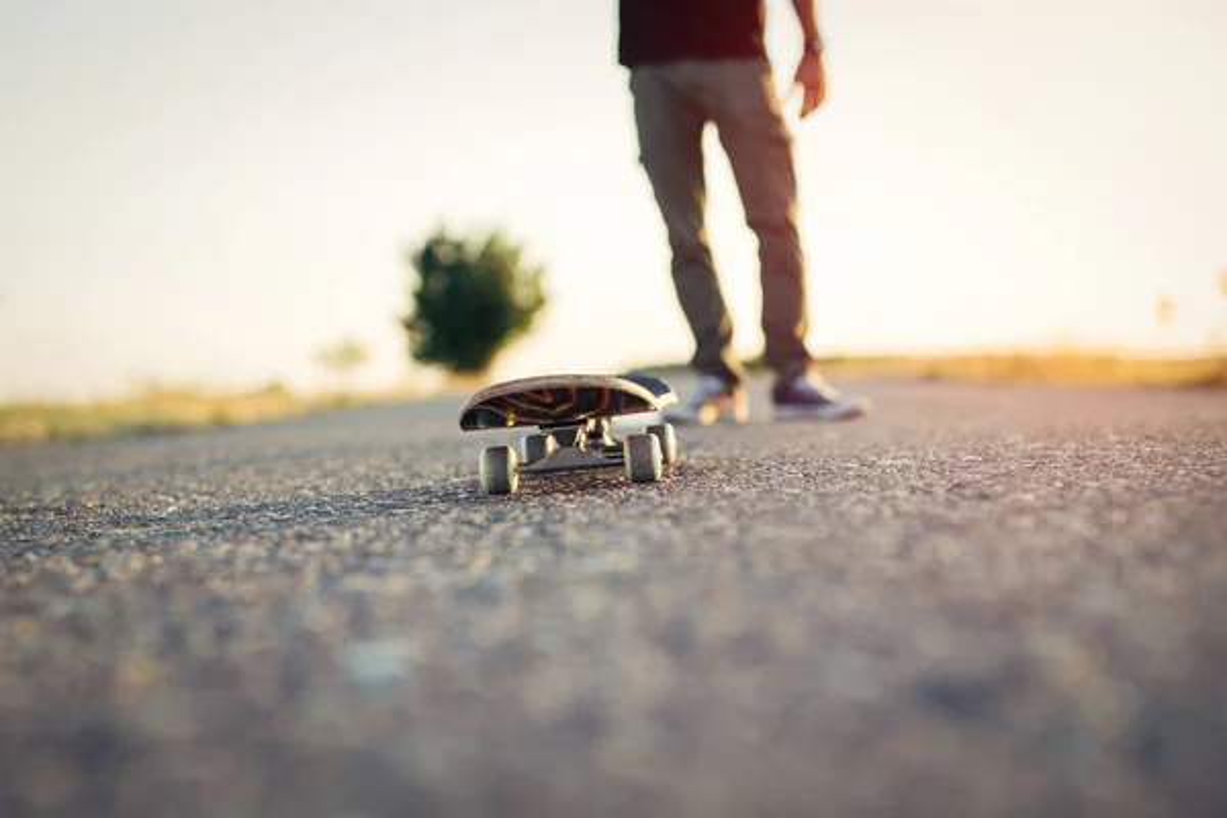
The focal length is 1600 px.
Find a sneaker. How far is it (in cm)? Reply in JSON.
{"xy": [814, 401], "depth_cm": 427.8}
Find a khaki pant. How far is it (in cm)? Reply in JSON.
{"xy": [757, 187], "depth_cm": 410.3}
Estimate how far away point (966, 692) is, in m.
2.052
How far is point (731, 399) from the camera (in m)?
4.280
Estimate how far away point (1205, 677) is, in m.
2.053
